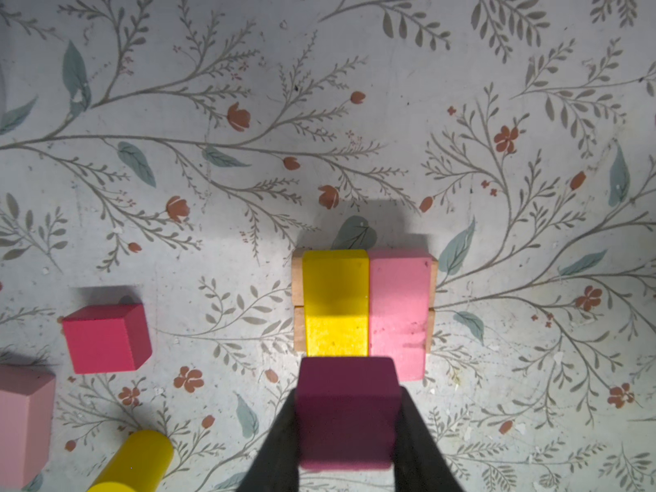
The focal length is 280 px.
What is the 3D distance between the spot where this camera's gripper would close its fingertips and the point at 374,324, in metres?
0.043

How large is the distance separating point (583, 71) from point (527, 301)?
0.117 metres

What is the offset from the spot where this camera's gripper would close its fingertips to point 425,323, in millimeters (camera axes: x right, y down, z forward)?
(41, -16, 36)

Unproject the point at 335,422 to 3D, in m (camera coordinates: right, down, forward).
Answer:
(0.003, 0.048, 0.080)

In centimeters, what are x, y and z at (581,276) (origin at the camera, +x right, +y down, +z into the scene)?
(15.1, 1.7, 15.4)

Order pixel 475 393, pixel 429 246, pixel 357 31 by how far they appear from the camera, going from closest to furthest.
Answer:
pixel 357 31 → pixel 429 246 → pixel 475 393

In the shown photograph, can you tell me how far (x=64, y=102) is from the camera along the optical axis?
137 millimetres

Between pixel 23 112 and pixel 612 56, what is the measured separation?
0.286 metres

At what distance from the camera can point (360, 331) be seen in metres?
0.131

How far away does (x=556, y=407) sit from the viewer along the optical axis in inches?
6.85

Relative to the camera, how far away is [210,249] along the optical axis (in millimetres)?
152

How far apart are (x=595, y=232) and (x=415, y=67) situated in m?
0.134

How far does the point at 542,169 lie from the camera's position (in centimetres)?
14.2

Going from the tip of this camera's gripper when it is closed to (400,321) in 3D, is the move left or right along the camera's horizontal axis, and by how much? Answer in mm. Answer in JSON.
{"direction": "right", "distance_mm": 29}

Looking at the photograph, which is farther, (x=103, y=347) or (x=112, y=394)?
(x=112, y=394)

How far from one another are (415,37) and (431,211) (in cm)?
7.9

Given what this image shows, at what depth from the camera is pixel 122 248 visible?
15.2 cm

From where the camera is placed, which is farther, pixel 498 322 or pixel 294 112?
pixel 498 322

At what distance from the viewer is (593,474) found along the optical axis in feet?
0.610

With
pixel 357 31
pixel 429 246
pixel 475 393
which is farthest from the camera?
pixel 475 393

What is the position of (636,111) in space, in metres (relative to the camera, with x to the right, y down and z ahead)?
(0.163, -0.066, 0.134)

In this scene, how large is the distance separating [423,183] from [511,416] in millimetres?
157

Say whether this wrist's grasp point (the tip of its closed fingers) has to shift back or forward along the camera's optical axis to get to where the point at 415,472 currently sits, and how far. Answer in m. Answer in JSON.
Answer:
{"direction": "back", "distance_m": 0.030}

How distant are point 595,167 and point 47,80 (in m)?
0.275

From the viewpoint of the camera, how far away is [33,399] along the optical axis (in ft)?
0.516

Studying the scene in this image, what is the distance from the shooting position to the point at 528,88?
0.133 metres

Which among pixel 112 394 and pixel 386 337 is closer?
pixel 386 337
